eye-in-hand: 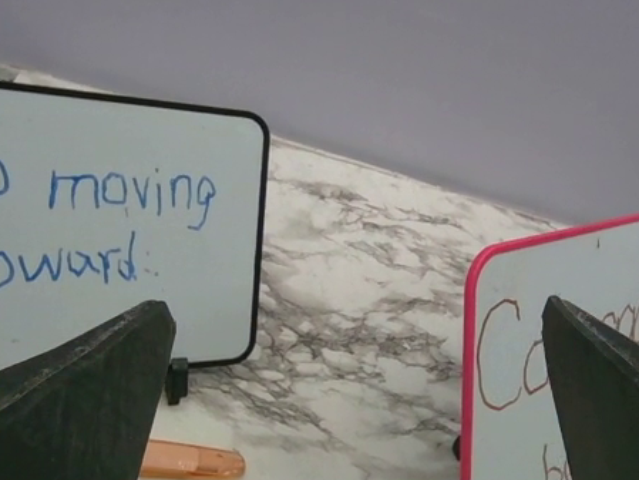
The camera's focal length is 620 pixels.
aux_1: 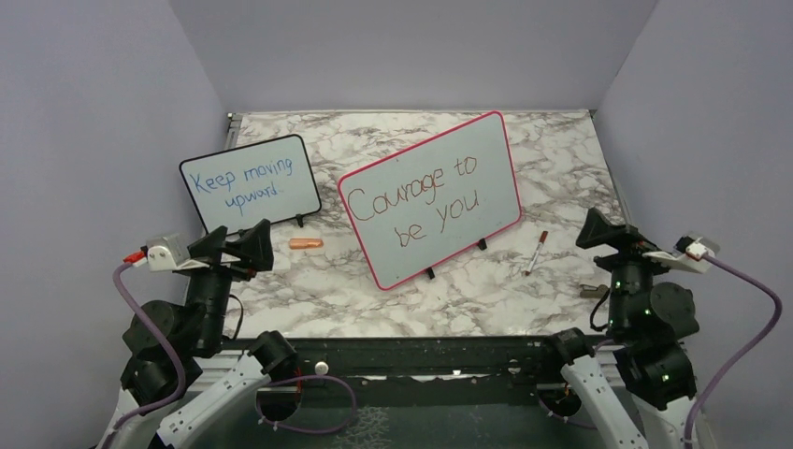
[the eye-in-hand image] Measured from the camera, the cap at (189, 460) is 47.3 cm away.
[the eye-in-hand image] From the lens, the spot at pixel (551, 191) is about 93.1 cm away.
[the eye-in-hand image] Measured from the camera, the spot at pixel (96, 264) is 47.1 cm away.
